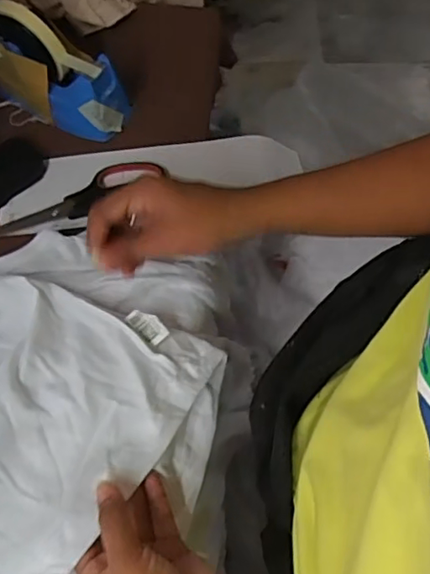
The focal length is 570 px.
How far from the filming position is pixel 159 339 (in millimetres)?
445

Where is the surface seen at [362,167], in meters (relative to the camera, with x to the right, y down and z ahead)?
(0.106, -0.086, 0.407)

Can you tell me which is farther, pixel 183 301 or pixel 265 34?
pixel 265 34

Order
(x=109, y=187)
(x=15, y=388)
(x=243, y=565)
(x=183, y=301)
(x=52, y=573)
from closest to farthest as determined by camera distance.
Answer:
(x=52, y=573), (x=15, y=388), (x=183, y=301), (x=109, y=187), (x=243, y=565)

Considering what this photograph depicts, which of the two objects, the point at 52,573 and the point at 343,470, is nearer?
the point at 343,470

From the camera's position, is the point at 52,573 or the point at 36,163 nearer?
the point at 52,573

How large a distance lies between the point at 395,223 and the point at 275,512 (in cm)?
21.4

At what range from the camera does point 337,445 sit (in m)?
0.327

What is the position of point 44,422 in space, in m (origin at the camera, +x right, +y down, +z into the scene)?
(-0.125, 0.099, 0.415)

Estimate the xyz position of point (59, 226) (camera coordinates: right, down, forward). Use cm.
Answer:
(-14.7, -5.7, 52.6)

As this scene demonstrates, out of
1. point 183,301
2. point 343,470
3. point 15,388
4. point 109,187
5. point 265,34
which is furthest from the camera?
point 265,34

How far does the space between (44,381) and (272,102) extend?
799 millimetres

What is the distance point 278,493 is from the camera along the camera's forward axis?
1.249 feet

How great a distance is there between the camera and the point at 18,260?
0.478 meters

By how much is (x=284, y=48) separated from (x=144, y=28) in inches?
41.42

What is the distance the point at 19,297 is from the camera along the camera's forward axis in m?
0.446

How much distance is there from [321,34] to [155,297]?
4.532ft

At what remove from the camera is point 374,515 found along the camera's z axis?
0.814 ft

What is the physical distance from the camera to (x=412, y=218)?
40.2 centimetres

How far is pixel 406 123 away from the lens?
1.101 m

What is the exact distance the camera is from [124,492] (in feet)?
1.290

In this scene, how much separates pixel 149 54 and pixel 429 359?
1.787 ft

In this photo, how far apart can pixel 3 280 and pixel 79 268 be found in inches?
2.52
